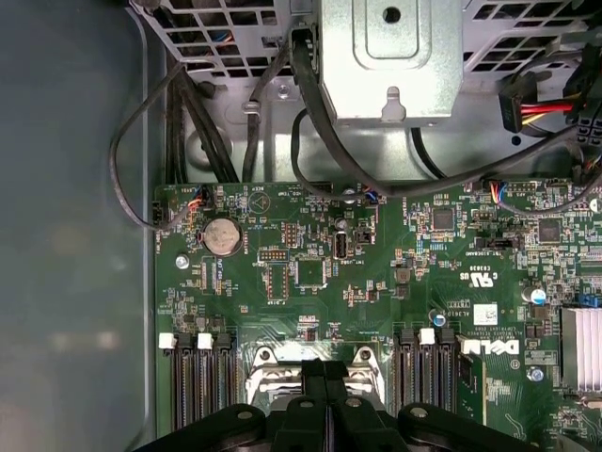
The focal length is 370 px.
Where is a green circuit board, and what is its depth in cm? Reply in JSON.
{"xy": [310, 245], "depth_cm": 20.9}
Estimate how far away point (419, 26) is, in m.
0.126
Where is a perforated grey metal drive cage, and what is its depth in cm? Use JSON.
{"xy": [233, 40], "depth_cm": 17.6}
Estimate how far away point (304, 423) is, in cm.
9.6
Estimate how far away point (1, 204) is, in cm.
11.2
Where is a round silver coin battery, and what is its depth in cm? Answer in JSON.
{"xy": [223, 236], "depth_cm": 20.4}
